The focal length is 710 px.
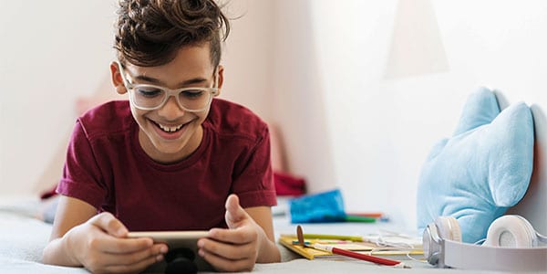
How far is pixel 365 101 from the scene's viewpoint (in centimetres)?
221

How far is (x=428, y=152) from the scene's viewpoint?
1760 mm

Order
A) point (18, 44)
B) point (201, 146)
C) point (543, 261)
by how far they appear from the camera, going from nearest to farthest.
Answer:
point (543, 261), point (201, 146), point (18, 44)

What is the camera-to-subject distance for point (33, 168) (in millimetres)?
3230

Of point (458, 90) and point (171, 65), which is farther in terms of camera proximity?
point (458, 90)

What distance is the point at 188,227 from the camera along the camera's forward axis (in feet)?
4.65

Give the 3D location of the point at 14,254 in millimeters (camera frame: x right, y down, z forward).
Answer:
(-464, 209, 1263)

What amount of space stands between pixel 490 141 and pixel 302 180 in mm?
1671

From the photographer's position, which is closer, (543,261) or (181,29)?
(543,261)

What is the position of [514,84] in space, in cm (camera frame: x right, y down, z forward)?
(44, -10, 130)

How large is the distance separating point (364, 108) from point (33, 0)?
5.90ft

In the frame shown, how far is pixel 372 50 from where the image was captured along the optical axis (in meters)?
2.13

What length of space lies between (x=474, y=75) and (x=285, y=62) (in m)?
1.75

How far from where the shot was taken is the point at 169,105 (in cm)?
118

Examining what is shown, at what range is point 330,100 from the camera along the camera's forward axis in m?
2.56

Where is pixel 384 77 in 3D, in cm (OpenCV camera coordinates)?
(32, -17, 204)

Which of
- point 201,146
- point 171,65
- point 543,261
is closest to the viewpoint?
point 543,261

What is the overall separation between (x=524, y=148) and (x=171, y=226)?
681 mm

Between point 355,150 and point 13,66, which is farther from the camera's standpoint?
point 13,66

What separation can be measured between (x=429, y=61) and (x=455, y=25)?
0.17m

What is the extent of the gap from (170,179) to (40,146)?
6.72 ft

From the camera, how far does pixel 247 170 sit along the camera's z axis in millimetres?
1404

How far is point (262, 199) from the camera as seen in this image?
54.5 inches
